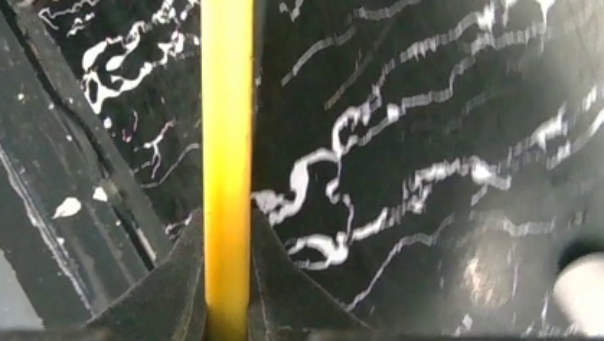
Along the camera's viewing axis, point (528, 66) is 327 millimetres out.
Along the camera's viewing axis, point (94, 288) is 460 millimetres out.
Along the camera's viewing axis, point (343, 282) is 388 millimetres out.
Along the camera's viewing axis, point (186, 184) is 411 millimetres out.
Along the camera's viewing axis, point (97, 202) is 446 millimetres out.
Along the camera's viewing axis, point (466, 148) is 346 millimetres out.
